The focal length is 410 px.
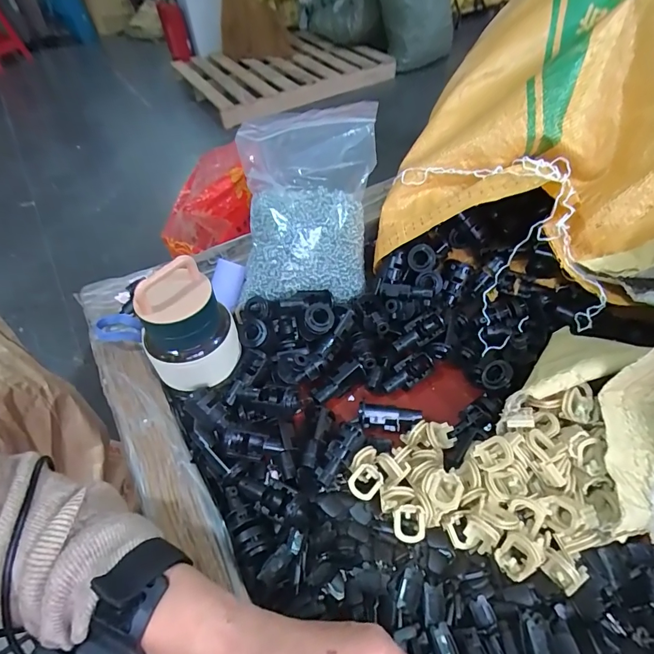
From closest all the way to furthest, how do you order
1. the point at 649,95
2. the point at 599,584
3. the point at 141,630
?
the point at 141,630 < the point at 599,584 < the point at 649,95

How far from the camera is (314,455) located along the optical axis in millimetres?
329

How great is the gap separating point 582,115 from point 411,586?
1.369 feet

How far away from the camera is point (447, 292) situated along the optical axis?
17.14 inches

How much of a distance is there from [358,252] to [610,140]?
25.2cm

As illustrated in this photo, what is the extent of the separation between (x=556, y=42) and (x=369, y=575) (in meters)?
0.513

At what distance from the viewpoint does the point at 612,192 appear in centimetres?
35.9

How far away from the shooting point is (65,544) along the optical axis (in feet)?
0.727

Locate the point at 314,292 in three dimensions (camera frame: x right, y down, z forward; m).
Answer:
(-0.013, -0.035, 0.411)

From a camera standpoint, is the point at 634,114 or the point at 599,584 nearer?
the point at 599,584

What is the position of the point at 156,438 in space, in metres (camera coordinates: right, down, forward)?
(-0.144, 0.094, 0.348)

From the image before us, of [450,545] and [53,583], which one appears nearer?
[53,583]

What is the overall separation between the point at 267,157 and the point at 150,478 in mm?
315

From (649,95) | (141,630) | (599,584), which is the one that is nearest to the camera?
(141,630)

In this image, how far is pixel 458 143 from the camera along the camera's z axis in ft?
1.336

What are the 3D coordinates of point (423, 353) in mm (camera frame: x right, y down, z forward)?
(91, 25, 387)

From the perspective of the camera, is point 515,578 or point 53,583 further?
point 515,578

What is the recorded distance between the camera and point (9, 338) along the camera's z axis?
2.564 ft

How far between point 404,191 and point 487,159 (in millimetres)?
84

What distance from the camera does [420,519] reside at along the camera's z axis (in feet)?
0.962

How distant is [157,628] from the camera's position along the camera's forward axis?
20.4 cm

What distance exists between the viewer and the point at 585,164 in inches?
15.20

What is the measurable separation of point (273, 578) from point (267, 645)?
9.2cm
